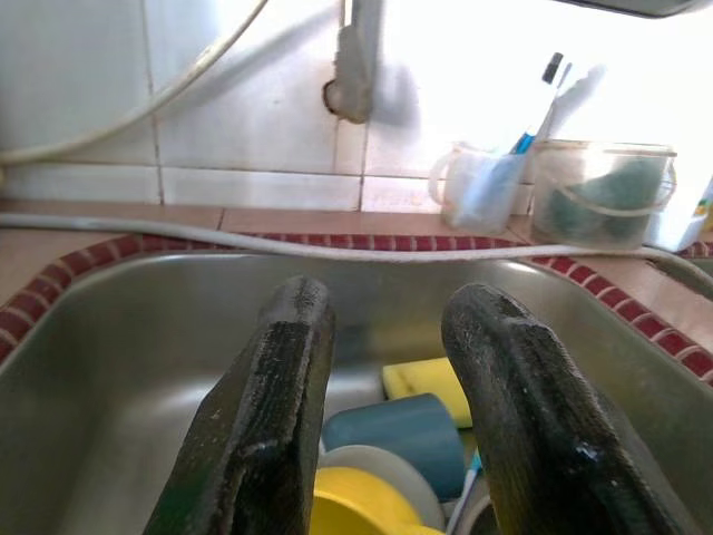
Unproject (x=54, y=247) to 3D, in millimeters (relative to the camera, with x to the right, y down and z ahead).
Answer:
(-217, -12, 317)

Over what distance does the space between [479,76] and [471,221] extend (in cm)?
13.6

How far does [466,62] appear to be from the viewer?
413 mm

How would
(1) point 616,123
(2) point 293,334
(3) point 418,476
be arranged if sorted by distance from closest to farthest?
(2) point 293,334
(3) point 418,476
(1) point 616,123

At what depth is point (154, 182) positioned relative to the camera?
0.404m

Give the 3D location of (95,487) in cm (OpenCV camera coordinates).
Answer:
(-17.8, 15.0, 30.1)

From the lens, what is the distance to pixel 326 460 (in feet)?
0.924

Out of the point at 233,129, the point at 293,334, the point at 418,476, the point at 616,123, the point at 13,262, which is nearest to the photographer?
the point at 293,334

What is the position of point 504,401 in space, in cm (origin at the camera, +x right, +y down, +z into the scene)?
(2.3, 2.2, 7.1)

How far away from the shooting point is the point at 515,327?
77 millimetres

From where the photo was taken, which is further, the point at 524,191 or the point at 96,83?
the point at 524,191

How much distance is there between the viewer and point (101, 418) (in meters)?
0.323

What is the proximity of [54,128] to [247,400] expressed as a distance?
41.0cm

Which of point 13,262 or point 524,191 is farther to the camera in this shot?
point 524,191

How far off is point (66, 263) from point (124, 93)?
15.4cm

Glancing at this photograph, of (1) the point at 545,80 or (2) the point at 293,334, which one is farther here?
(1) the point at 545,80

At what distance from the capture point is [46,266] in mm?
294

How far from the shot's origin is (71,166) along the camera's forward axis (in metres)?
0.384

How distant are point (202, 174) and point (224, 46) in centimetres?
11.5

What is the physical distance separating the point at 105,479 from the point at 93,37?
0.330 meters

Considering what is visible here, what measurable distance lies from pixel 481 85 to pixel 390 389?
0.297 metres

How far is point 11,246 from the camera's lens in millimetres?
312

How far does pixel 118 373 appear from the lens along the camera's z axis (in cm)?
33.3
